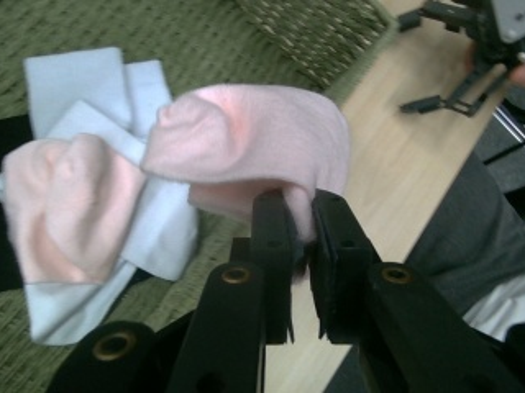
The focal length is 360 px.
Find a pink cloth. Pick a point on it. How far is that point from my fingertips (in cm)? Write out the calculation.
Where the fingertips would meet: pixel (293, 220), depth ≈ 11.4 cm
Pink cloth: pixel (73, 190), depth ≈ 21.7 cm
Forward = object depth - fingertip depth = 21.7 - 11.4 = 10.3 cm
Right of the fingertips ≈ -12.6 cm
Down from the fingertips ≈ -1.1 cm
Distance = √(forward² + right² + down²) = √(10.3² + (-12.6)² + (-1.1)²) = 16.3 cm
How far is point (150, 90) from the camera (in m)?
0.291
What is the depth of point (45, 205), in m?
0.221
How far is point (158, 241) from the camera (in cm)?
27.1
